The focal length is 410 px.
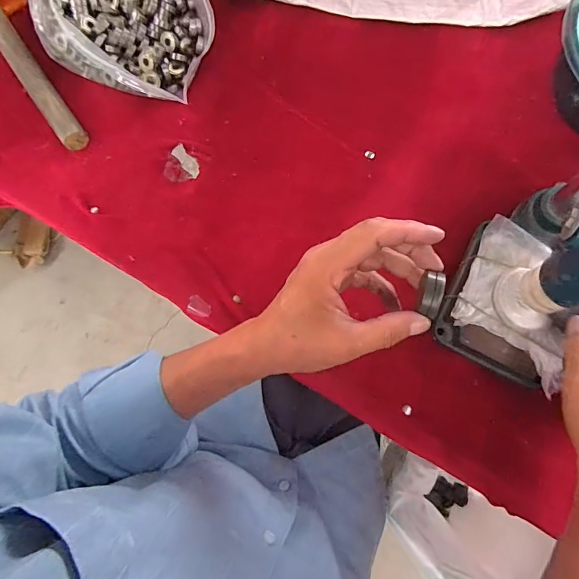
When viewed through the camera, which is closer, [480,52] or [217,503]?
[217,503]

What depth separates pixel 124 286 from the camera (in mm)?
1241

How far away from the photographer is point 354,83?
49.3cm

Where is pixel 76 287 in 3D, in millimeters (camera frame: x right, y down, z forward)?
(-621, -13, 1251)

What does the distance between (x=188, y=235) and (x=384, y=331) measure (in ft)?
0.894

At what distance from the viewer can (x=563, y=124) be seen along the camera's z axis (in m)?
0.432

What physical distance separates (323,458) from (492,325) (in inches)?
10.42

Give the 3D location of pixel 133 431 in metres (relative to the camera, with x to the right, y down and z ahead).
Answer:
(-0.120, 0.109, 0.339)

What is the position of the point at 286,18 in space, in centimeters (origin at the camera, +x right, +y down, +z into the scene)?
(-0.3, -35.1, 50.8)

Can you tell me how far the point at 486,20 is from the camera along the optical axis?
0.474 m

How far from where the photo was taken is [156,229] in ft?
1.546

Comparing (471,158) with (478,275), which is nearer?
(478,275)

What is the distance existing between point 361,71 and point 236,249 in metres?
0.275

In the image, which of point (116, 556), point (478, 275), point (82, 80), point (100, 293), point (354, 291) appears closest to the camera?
point (116, 556)

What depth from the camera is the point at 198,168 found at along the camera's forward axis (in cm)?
48.4

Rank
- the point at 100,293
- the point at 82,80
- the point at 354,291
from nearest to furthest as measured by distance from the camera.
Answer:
the point at 354,291, the point at 82,80, the point at 100,293

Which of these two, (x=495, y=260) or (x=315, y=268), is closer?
(x=315, y=268)

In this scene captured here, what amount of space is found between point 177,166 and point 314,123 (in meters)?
0.172

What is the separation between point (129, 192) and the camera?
0.493 metres

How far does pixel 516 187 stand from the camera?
430mm

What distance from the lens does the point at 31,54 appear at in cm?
50.7

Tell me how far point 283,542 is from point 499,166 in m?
0.435

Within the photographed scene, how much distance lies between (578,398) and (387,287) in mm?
163
